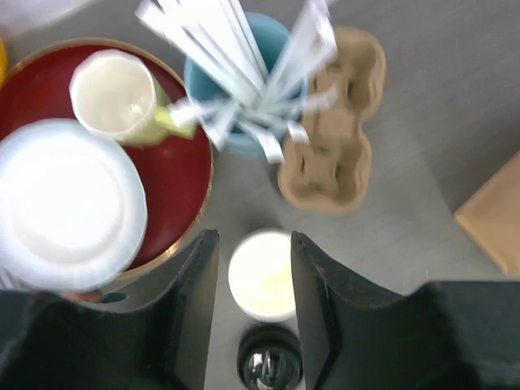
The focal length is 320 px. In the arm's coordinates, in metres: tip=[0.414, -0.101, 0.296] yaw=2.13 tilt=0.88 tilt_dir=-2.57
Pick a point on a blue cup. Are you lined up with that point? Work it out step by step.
Blue cup: pixel (271, 36)
Where the gripper would land if it went straight down: (258, 210)
Offset right in the picture: about 0.014 m
Offset up in the picture: about 0.160 m
Picture right, in the arm's axes = (cos(yaw), sin(yaw)) = (cos(2.13), sin(2.13)) = (-0.531, 0.848)
Picture up, in the arm's axes = (-sin(yaw), cos(yaw)) = (-0.848, -0.531)
Move = offset right * picture right + offset up * picture up = 0.014 * (-0.531, 0.848) + 0.160 * (-0.848, -0.531) = (-0.143, -0.073) m
New position = tip + move = (0.414, -0.101) + (-0.143, -0.073) = (0.271, -0.174) m
Distance to move = sqrt((-0.143)^2 + (-0.073)^2) = 0.161 m
Lined up (within 0.02 m)? 0.161 >= 0.02, so no
